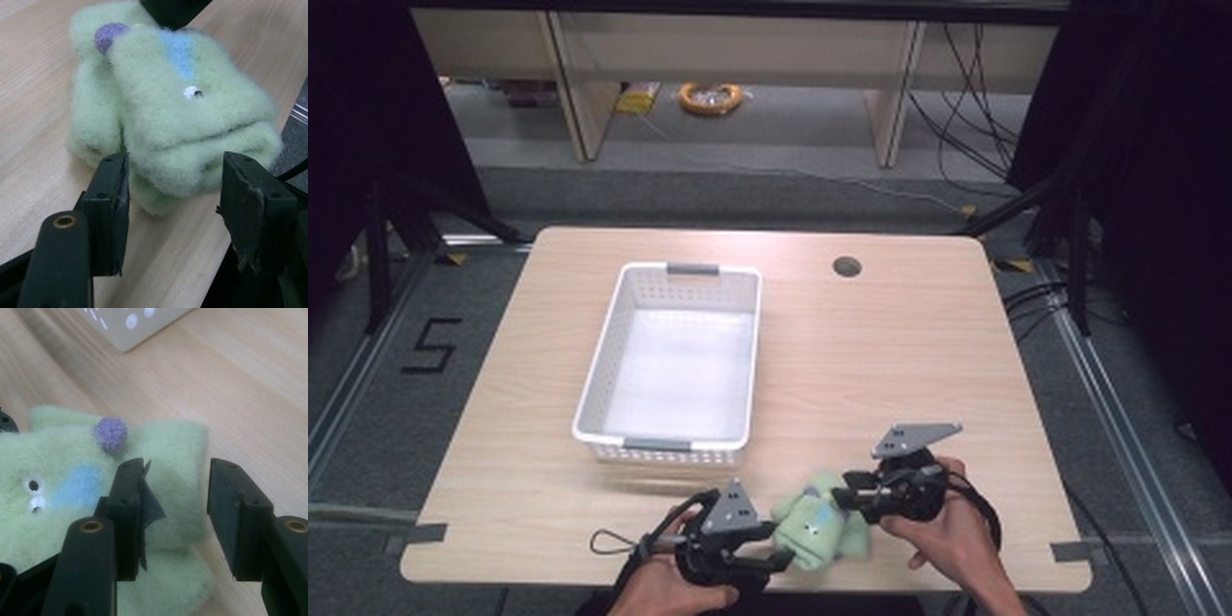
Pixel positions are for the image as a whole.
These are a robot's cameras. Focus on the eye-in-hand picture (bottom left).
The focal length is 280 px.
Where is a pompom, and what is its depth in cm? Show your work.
Pixel: (109, 434)
Opposite edges: (94, 435), (126, 435)
Span in pixels = 126 − 94 = 32 px
Real span ≈ 1.1 cm
Depth = focal length × real span ÷ span in pixels = 280 × 1.1 ÷ 32 = 9.6 cm
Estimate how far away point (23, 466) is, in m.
0.097
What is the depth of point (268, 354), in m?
0.178
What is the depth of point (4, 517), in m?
0.093
